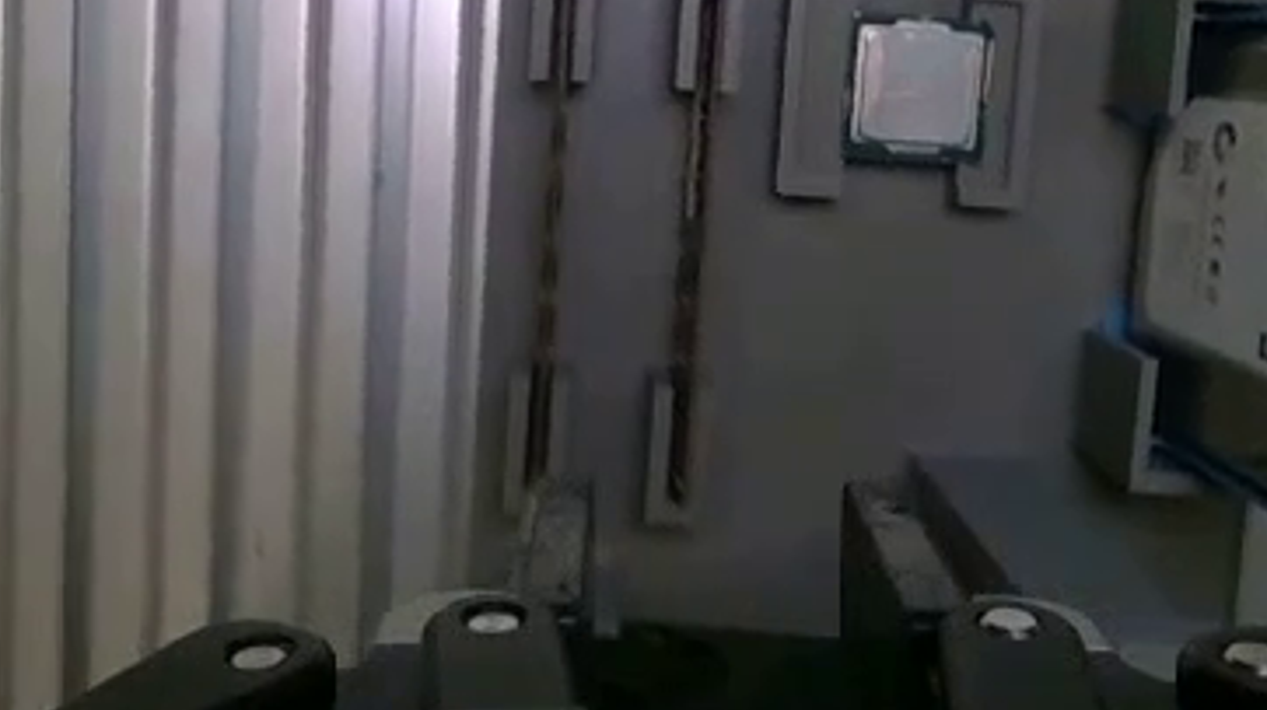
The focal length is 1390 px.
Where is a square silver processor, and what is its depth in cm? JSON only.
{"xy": [922, 68], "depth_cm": 35.0}
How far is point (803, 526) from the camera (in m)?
0.371
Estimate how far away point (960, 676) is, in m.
0.103
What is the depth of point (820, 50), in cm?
35.2
